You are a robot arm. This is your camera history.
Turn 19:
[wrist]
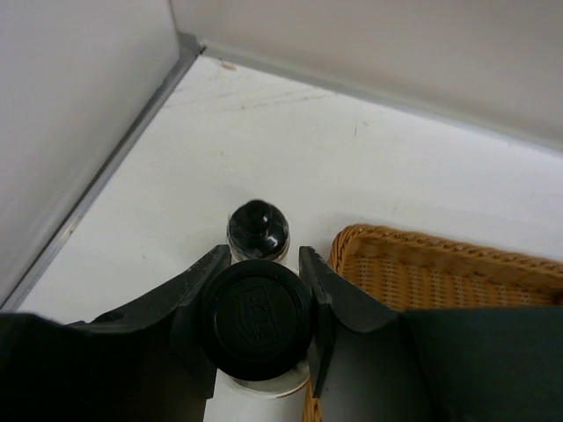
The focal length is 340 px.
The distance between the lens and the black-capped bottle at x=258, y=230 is 11.9 inches.
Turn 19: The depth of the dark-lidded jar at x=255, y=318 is 3.6 inches.
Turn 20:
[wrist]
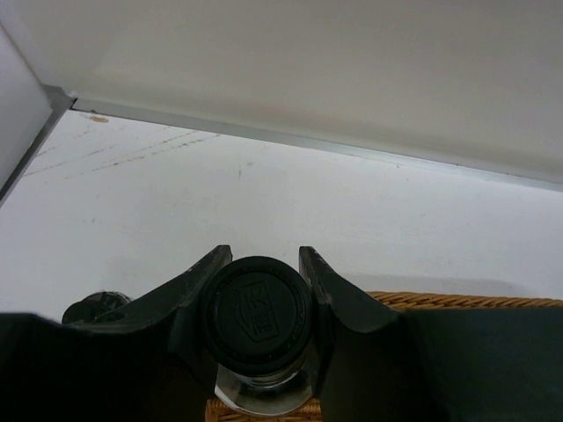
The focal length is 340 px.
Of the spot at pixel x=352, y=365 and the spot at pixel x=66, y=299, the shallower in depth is the spot at pixel x=352, y=365.
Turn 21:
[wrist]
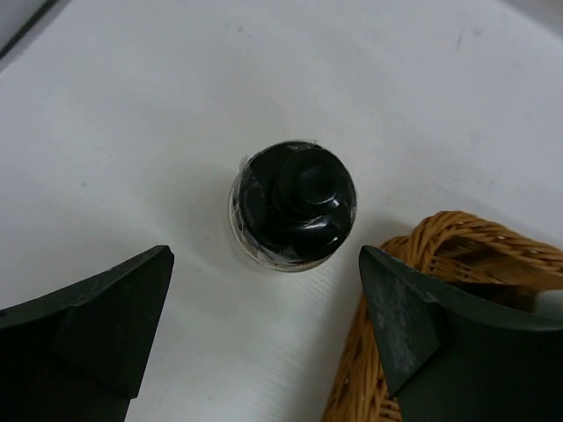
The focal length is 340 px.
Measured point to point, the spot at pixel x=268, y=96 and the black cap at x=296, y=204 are 6.9 inches apart.
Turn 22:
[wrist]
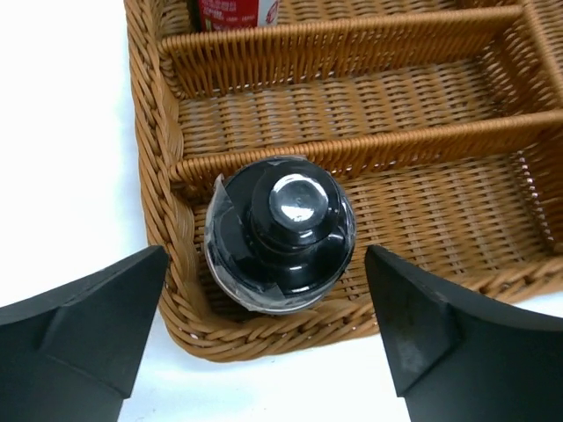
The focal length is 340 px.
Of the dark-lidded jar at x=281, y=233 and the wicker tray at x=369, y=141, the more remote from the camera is the wicker tray.
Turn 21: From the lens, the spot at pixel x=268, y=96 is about 11.0 inches away.
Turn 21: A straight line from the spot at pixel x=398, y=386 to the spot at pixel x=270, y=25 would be 11.4 inches long.
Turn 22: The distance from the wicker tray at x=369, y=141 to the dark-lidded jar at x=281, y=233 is 4.9 inches.
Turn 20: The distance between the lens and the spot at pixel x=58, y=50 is 19.3 inches.
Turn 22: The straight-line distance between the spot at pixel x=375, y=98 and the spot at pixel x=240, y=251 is 8.0 inches.
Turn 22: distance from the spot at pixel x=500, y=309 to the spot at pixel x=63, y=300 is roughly 4.2 inches
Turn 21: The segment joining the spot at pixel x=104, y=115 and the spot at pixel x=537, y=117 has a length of 14.7 inches.
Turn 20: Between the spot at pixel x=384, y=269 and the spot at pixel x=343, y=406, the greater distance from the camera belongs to the spot at pixel x=384, y=269.
